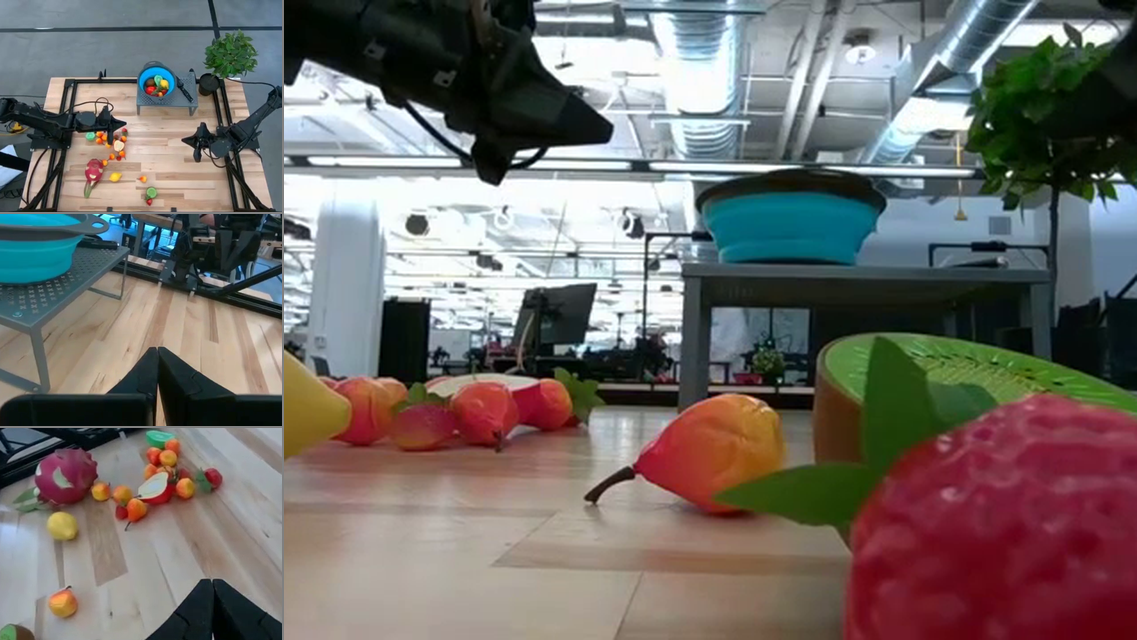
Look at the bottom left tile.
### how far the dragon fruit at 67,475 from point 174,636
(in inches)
Just about 18 inches.

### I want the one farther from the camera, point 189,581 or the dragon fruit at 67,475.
The dragon fruit at 67,475 is deeper.

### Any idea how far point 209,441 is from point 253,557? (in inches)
Around 12 inches, point to point.

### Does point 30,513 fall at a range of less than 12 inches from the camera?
nope

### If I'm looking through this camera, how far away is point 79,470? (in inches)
Around 19 inches.

